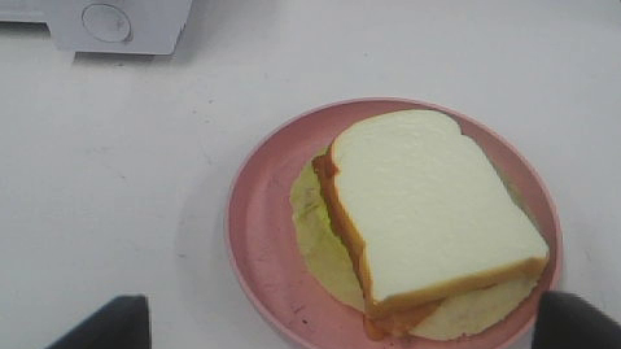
breadth of the sandwich - 125 millimeters
breadth of the round button at x=104, y=21 - 35 millimeters
viewer distance to the round button at x=104, y=21 - 490 millimeters
measured depth of the sandwich - 367 millimeters
distance between the round pink plate at x=278, y=282 and the round button at x=104, y=21 - 246 millimeters
